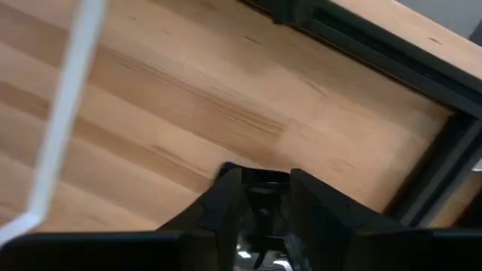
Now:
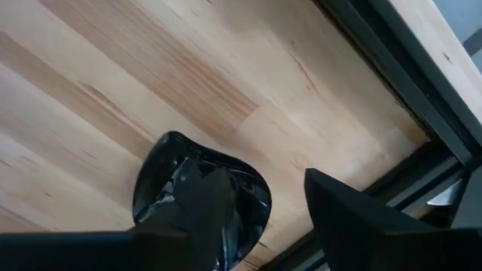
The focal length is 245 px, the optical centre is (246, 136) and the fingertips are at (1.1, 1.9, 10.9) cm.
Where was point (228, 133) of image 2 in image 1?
[268, 154]
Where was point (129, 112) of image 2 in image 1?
[186, 158]
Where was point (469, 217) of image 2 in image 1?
out of view
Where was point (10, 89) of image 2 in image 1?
[102, 163]
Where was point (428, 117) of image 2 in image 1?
[441, 96]
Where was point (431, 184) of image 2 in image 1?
[468, 151]
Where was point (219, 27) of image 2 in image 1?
[238, 74]
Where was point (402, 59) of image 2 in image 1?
[393, 54]
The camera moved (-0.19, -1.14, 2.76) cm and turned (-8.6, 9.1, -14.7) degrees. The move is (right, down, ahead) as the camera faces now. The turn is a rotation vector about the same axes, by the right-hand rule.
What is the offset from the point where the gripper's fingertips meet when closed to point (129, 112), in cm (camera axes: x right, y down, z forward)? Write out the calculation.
Match in image 1: (186, 158)
Lens distortion: small
Without the rotation = (186, 158) rotated by (8.6, -9.1, 14.7) degrees = (144, 100)
Disparity in x = 144 - 129 = 15 px
Pixels from centre = 144 - 246 = -102 px
Depth = (focal length * move right - pixels from centre * move ahead) / disparity = (245 * (-0.19) - (-102) * 2.76) / 15 = (-46.55 - (-281.52)) / 15 = 234.97 / 15 = 15.7 cm
Right of the camera = (x - centre x) * depth / focal length = (129 - 246) * 15.7 / 245 = -7.5 cm
Down from the camera = (y - centre y) * depth / focal length = (112 - 136) * 15.7 / 245 = -1.5 cm
From the fingertips = (right, down, depth) - fingertips = (-7.5, -1.5, 15.7) - (1.1, 1.9, 10.9) = (-8.6, -3.4, 4.8) cm
Between the fingers? no
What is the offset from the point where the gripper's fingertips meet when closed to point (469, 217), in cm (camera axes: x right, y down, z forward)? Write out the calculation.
Match in image 1: out of view, so can't triangulate
Depth ≈ 16.0 cm
Right of the camera ≈ 14.8 cm
Down from the camera ≈ 5.4 cm
From the fingertips = (right, down, depth) - fingertips = (14.8, 5.4, 16.0) - (1.1, 1.9, 10.9) = (13.7, 3.5, 5.1) cm
Between the fingers? no
